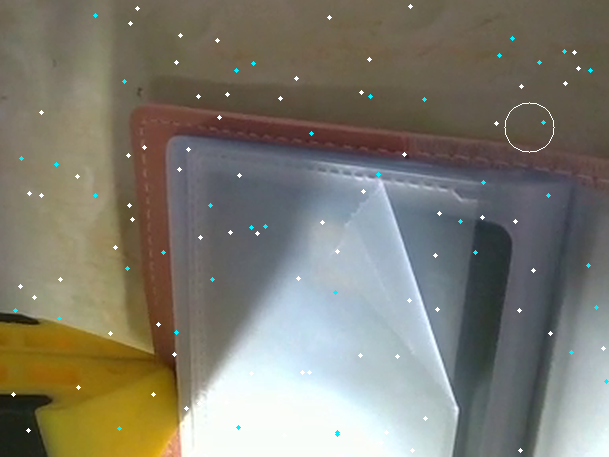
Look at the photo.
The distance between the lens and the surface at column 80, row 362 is thirteen centimetres.
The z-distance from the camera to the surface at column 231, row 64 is twelve centimetres.
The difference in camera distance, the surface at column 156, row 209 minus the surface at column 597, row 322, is five centimetres.
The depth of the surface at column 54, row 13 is fourteen centimetres.
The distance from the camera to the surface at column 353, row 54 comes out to ten centimetres.
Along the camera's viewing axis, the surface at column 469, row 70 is nine centimetres out.
